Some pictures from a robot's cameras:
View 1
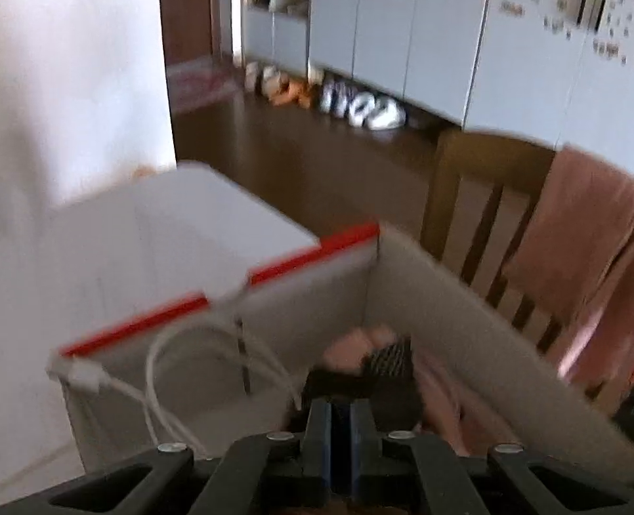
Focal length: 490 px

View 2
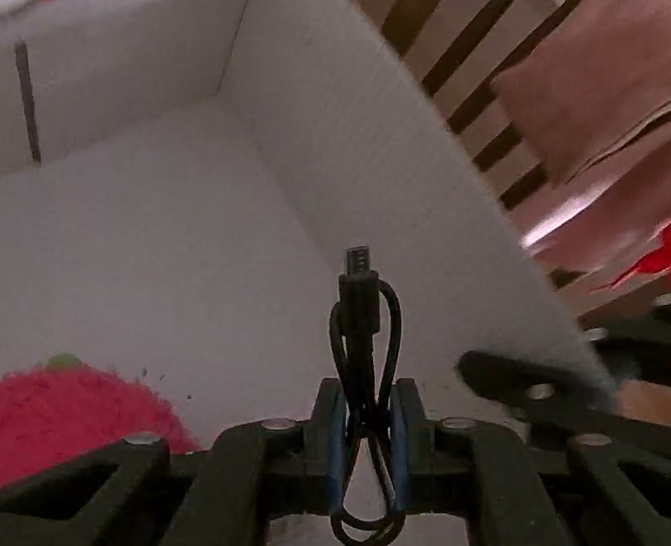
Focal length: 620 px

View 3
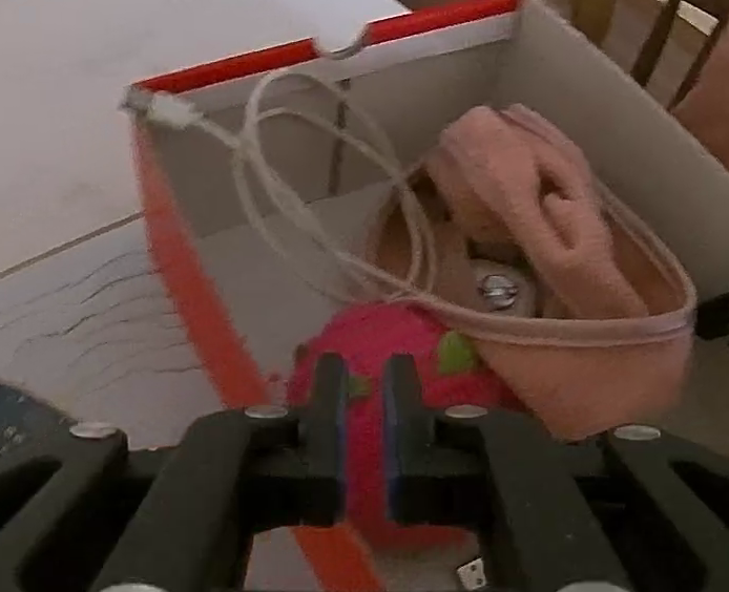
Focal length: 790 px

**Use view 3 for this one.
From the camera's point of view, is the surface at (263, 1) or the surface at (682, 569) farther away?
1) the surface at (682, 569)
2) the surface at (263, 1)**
2)

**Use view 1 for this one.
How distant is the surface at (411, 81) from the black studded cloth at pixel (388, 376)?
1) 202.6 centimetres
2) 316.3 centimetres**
1)

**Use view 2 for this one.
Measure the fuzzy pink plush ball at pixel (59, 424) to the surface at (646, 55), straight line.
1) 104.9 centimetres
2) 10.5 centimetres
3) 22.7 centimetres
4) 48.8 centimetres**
4)

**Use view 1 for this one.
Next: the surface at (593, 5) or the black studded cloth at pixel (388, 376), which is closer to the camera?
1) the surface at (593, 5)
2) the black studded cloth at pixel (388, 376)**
2)

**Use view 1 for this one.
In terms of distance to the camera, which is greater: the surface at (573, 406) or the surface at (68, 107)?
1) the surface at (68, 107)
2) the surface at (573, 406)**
1)

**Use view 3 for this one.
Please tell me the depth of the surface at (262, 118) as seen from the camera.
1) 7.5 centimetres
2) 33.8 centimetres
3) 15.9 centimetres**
2)

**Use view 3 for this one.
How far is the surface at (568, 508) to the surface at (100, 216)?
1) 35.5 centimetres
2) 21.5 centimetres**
1)

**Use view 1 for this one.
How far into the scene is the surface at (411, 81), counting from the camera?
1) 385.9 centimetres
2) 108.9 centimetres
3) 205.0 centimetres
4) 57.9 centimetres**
3)

